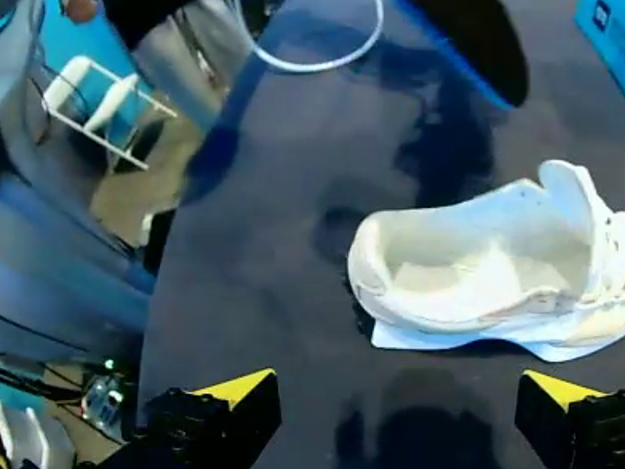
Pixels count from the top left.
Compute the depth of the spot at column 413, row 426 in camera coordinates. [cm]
23.4cm
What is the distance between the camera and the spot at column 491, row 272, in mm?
245mm
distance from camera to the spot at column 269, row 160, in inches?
16.5in
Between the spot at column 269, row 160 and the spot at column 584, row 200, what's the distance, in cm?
35.7cm
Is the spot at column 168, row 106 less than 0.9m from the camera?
no
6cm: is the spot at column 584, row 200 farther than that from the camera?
yes
